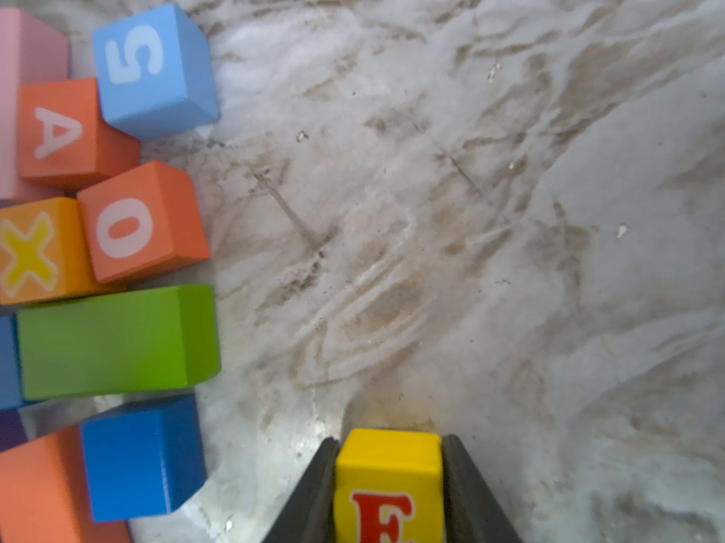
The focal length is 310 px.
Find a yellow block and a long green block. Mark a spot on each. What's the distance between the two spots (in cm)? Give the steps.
Yellow block: pixel (41, 248), depth ~ 9.6 cm
Long green block: pixel (136, 340), depth ~ 9.5 cm
Offset across the image ~ 4.0 cm
Depth offset = 9.6 - 9.5 = 0.1 cm
Total distance = sqrt(offset across the image**2 + depth offset**2) = sqrt(4.0**2 + 0.1**2) = 4.0 cm
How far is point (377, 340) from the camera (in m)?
0.10
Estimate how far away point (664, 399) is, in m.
0.09
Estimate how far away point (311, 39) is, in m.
0.10
